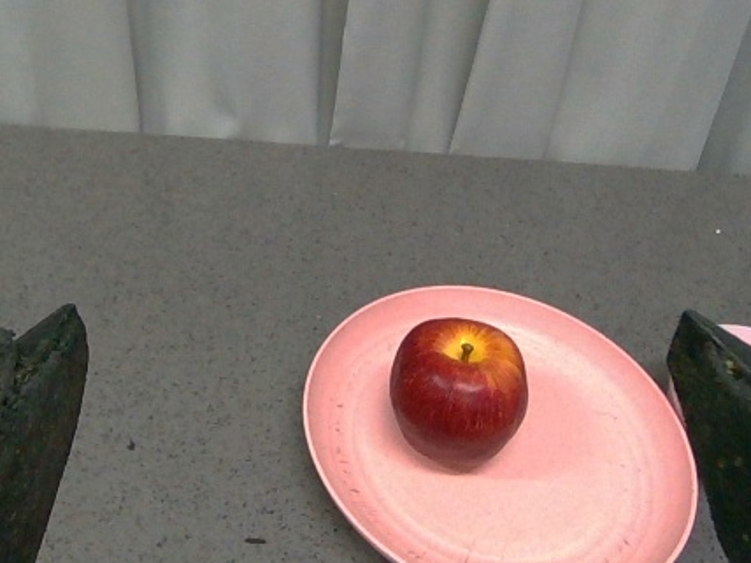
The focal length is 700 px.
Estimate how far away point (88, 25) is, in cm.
67.3
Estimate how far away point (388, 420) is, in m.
0.433
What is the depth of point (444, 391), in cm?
37.6
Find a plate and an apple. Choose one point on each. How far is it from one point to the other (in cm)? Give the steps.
Plate: at (576, 518), depth: about 38.6 cm
Apple: at (458, 376), depth: about 37.8 cm
Difference across the image: about 10.6 cm
Depth difference = 38.6 - 37.8 = 0.8 cm
Distance = sqrt(difference across the image^2 + depth difference^2) = sqrt(10.6^2 + 0.8^2) = 10.6 cm
